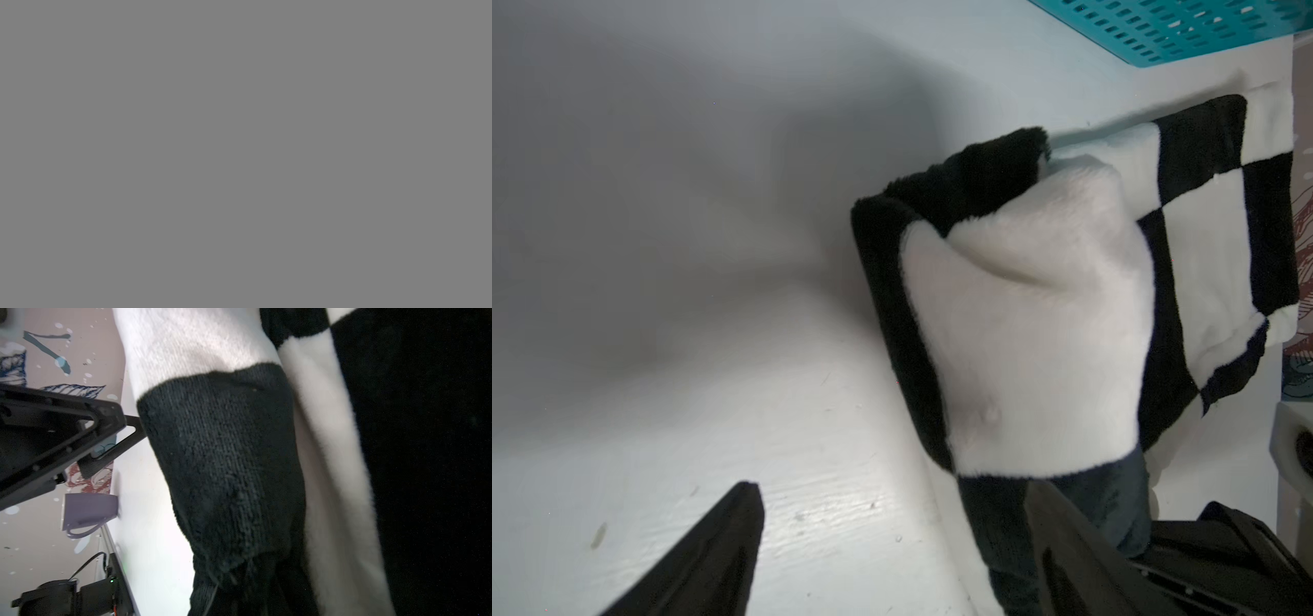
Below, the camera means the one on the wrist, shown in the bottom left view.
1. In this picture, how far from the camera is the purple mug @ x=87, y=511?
42.0 cm
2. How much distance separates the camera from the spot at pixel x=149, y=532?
29.7 cm
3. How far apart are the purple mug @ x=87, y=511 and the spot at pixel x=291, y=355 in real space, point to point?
54.6 cm
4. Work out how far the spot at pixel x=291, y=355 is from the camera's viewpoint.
12.4 cm
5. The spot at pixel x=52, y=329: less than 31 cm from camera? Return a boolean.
false
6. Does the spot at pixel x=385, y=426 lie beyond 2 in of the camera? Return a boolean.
true
